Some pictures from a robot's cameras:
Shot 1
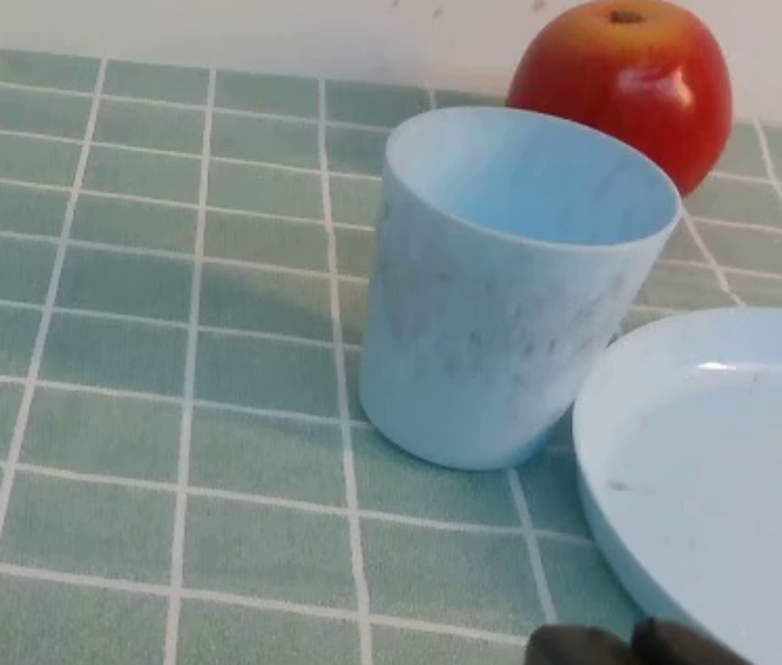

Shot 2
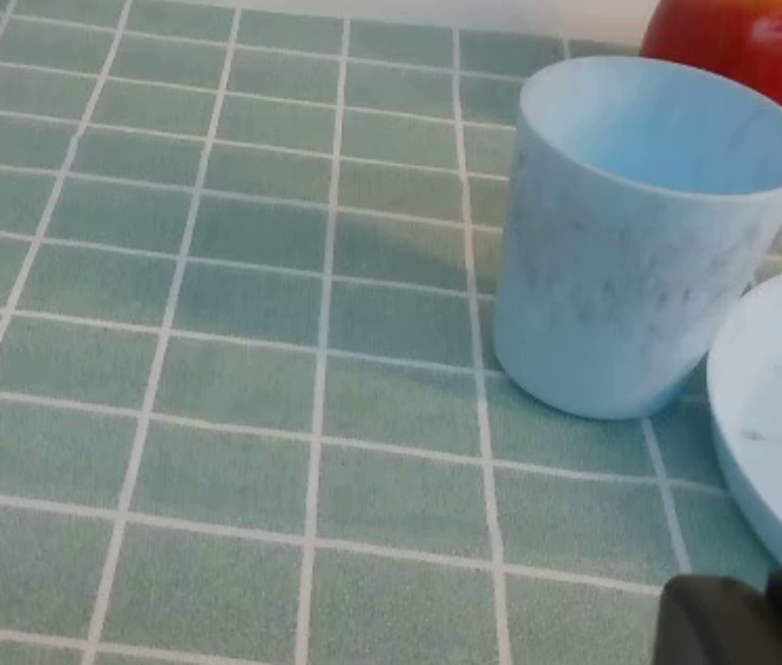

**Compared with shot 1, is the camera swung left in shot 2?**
Yes.

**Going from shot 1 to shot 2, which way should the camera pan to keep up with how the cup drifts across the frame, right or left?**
Right.

